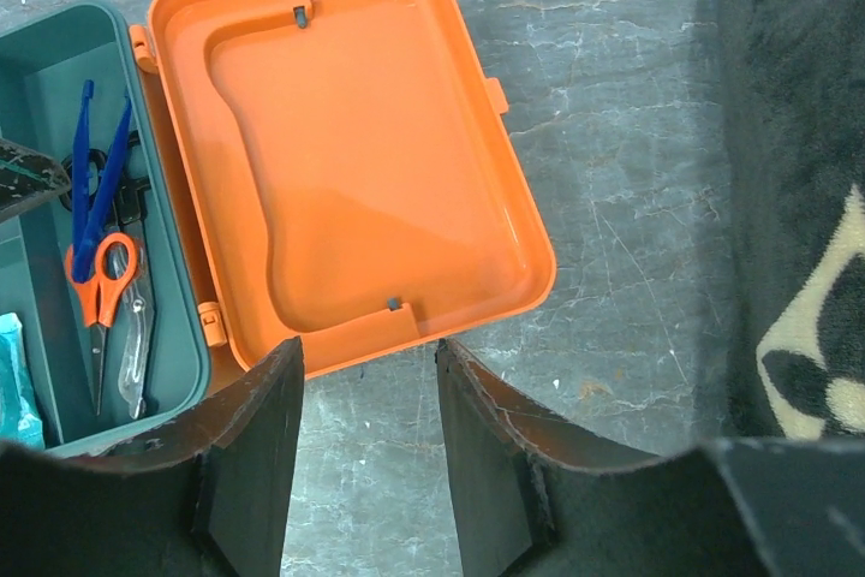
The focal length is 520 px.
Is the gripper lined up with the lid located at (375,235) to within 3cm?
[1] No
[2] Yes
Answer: [1] No
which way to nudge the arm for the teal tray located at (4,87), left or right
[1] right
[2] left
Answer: [2] left
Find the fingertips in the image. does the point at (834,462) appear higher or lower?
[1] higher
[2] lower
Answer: [2] lower
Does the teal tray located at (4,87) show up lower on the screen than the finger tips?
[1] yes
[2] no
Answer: [2] no
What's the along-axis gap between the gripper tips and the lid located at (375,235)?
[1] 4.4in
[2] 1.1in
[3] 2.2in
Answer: [1] 4.4in
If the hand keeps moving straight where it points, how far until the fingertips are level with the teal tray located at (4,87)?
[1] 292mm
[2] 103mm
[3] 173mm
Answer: [3] 173mm
